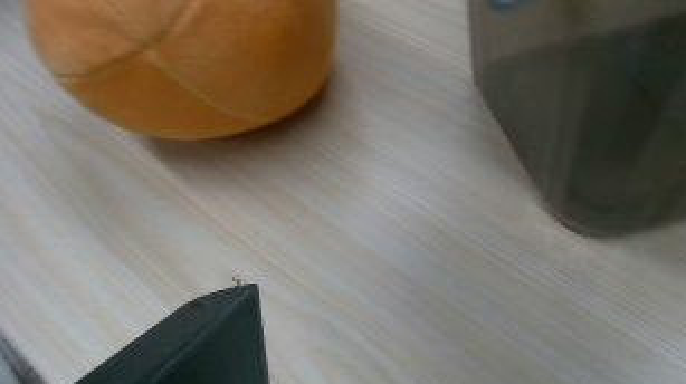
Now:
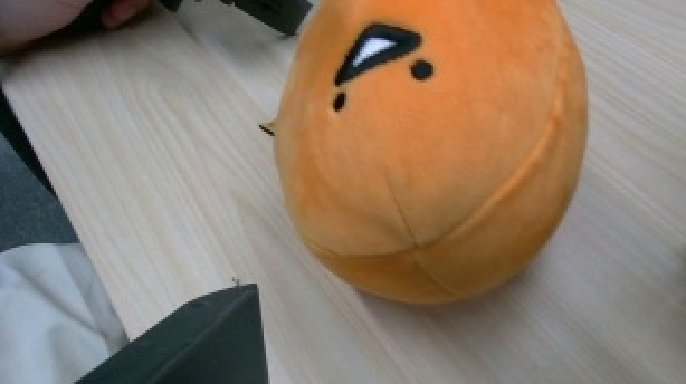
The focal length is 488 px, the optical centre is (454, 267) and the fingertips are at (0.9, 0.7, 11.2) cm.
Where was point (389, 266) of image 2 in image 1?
[132, 74]
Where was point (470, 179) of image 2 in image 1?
out of view
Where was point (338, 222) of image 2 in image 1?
[64, 33]
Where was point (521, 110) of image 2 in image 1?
out of view
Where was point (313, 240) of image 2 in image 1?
[61, 71]
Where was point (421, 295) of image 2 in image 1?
[193, 123]
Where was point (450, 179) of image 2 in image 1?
out of view
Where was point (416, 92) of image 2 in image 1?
out of view
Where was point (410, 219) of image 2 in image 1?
[124, 11]
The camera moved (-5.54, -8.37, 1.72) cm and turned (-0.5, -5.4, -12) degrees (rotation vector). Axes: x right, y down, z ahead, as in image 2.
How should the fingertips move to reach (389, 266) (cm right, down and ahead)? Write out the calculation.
In image 1: (132, 74)
Lens distortion: small
With the camera's turn undone = (132, 74) rotated by (0.5, 5.4, 12) degrees = (237, 24)
Parallax in y = 24 - 266 = -242 px
Pixels from centre = 24 - 267 = -243 px
Depth = (focal length * move down - pixels from centre * move ahead) / parallax = (488 * (-8.37) - (-243) * 1.72) / (-242) = (-4084.56 - (-417.96)) / (-242) = -3666.6 / (-242) = 15.2 cm
Right of the camera = (x - centre x) * depth / focal length = (389 - 454) * 15.2 / 488 = -2.0 cm
Down from the camera = (y - centre y) * depth / focal length = (266 - 267) * 15.2 / 488 = 0.0 cm
From the fingertips = (right, down, depth) - fingertips = (-2.0, 0.0, 15.2) - (0.9, 0.7, 11.2) = (-2.9, -0.7, 4.0) cm
Between the fingers? no
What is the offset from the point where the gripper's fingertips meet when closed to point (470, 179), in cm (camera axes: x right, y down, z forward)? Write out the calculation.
In image 1: out of view, so can't triangulate
Depth ≈ 13.6 cm
Right of the camera = (x - centre x) * depth / focal length = (470 - 454) * 13.6 / 488 = 0.4 cm
Down from the camera = (y - centre y) * depth / focal length = (179 - 267) * 13.6 / 488 = -2.5 cm
From the fingertips = (right, down, depth) - fingertips = (0.4, -2.5, 13.6) - (0.9, 0.7, 11.2) = (-0.5, -3.2, 2.4) cm
Between the fingers? no
